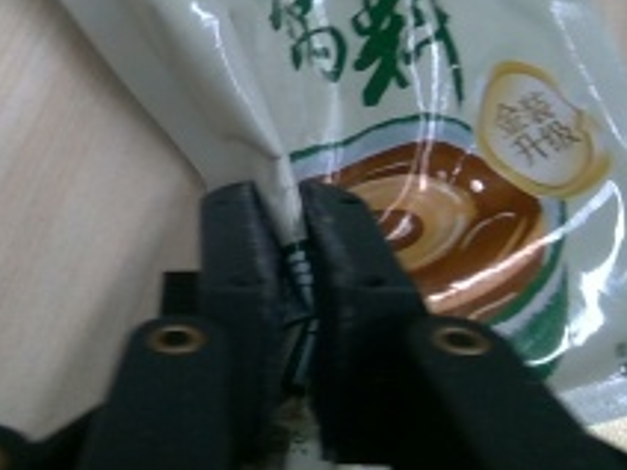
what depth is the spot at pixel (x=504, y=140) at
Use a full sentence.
From the lens, the spot at pixel (x=504, y=140) is about 12.8 cm away.
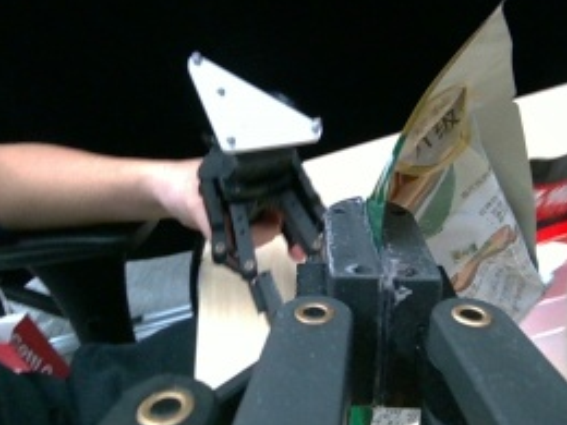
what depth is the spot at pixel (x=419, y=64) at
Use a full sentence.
From the lens, the spot at pixel (x=419, y=64) is about 115.6 cm away.
